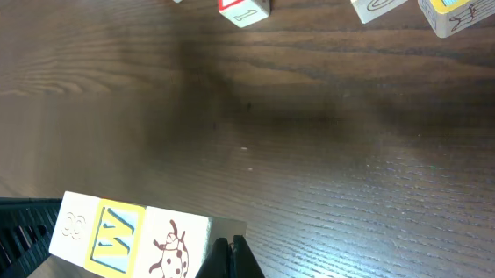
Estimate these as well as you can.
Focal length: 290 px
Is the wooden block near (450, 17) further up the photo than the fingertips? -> Yes.
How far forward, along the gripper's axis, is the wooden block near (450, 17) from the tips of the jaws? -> About 3.2 inches.
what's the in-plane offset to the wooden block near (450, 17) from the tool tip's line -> Right: 4.4 inches and up: 3.0 inches.
